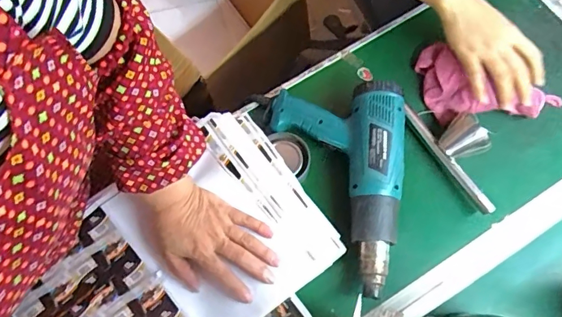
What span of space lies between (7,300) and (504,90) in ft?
1.982

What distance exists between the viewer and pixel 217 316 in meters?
0.555

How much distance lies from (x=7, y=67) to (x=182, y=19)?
1197mm

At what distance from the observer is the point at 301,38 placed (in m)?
1.175

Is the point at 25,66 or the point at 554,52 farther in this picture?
the point at 554,52

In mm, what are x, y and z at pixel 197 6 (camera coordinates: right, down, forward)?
(-254, -459, 1363)

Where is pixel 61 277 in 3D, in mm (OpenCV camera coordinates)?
(-284, 154, 581)

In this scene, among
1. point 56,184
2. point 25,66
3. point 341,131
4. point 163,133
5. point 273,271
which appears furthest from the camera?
point 341,131

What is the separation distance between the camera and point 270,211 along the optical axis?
57.1cm

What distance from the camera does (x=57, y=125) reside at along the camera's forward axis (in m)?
0.320

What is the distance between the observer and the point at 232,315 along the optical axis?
553 millimetres

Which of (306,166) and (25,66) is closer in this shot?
(25,66)

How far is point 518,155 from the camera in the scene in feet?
2.106

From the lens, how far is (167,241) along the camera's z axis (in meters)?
0.561

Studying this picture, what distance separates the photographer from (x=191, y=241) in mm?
551

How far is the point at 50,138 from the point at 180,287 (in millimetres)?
314

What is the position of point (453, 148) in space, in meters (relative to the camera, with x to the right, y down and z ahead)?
(0.234, -0.014, 0.613)

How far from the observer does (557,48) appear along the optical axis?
2.293 feet

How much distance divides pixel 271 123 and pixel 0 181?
40.8 centimetres

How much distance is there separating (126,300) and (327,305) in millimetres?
256

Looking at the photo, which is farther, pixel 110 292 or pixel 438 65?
pixel 438 65

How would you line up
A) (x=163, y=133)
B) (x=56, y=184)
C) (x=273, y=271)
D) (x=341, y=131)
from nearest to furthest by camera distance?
(x=56, y=184)
(x=163, y=133)
(x=273, y=271)
(x=341, y=131)

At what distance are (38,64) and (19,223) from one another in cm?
11.2
